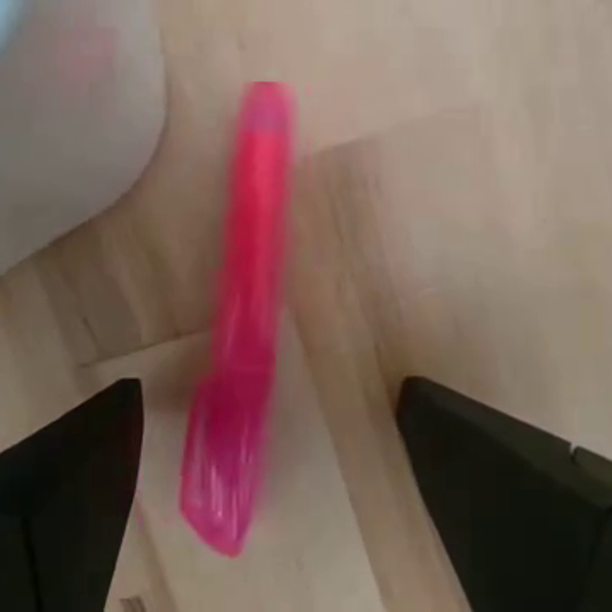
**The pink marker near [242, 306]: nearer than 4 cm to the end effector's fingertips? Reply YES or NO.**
YES

